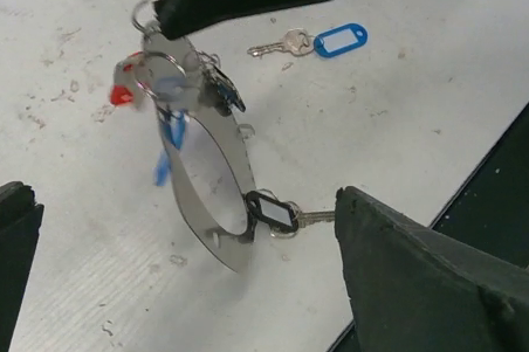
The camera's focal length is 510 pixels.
Is the blue-tagged key @ (343, 39) within a radius of 17 centimeters around the gripper fingertips? Return a boolean.
false

